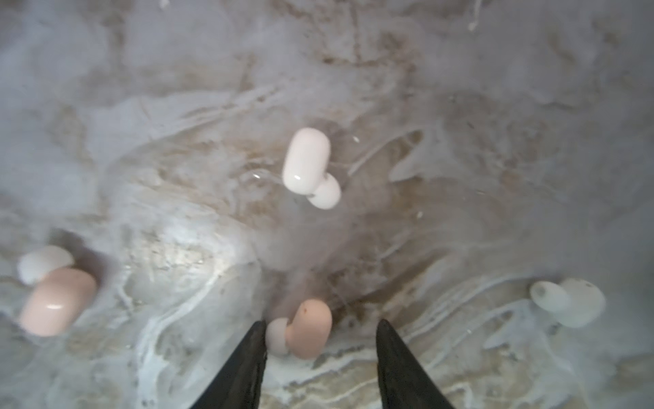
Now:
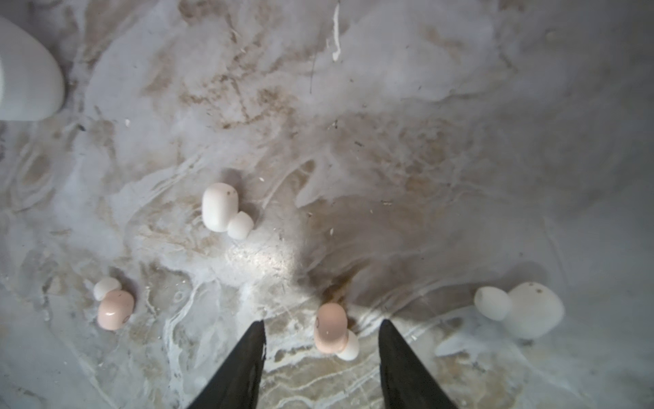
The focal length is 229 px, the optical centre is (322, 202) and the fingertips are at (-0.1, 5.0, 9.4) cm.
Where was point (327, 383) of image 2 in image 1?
[371, 388]
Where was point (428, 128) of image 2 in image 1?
[531, 127]
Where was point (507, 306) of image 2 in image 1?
[566, 299]
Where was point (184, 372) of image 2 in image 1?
[163, 397]
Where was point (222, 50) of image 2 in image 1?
out of view
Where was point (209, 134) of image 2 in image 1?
[300, 63]
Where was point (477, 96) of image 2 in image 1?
[571, 109]
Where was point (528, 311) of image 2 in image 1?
[582, 303]
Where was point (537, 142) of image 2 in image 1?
[600, 160]
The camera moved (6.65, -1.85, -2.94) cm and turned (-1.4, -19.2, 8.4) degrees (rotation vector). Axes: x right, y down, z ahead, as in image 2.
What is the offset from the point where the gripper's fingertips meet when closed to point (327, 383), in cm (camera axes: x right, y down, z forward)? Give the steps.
Same point in image 1: (371, 388)
Lens distortion: small
With the camera's turn undone = (371, 388) rotated by (1.4, 19.2, -8.4) degrees = (491, 392)
Disparity in x = 491 - 327 = 164 px
Pixels from centre = 491 - 322 = 169 px
Depth = (focal length * move right - pixels from centre * move ahead) / disparity = (229 * 6.65 - 169 * (-2.94)) / 164 = (1522.85 - (-496.86)) / 164 = 2019.71 / 164 = 12.3 cm
Right of the camera ≈ 0.3 cm
Down from the camera ≈ 9.1 cm
From the fingertips = (right, down, depth) - fingertips = (0.3, 9.1, 12.3) - (-0.1, 5.0, 9.4) = (0.4, 4.1, 2.9) cm
Between the fingers? no
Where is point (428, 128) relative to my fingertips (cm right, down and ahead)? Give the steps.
Same point in image 1: (531, 127)
Lens distortion: small
With the camera's turn undone = (531, 127) rotated by (1.4, 19.2, -8.4) degrees = (724, 24)
Disparity in x = 724 - 428 = 296 px
Pixels from centre = 724 - 322 = 402 px
Depth = (focal length * move right - pixels from centre * move ahead) / disparity = (229 * 6.65 - 402 * (-2.94)) / 296 = (1522.85 - (-1181.88)) / 296 = 2704.73 / 296 = 9.1 cm
Right of the camera = (x - centre x) * depth / focal length = (428 - 322) * 9.1 / 229 = 4.2 cm
Down from the camera = (y - centre y) * depth / focal length = (128 - 202) * 9.1 / 229 = -2.9 cm
From the fingertips = (right, down, depth) - fingertips = (4.2, -2.9, 9.1) - (-0.1, 5.0, 9.4) = (4.3, -7.9, -0.3) cm
Between the fingers? no
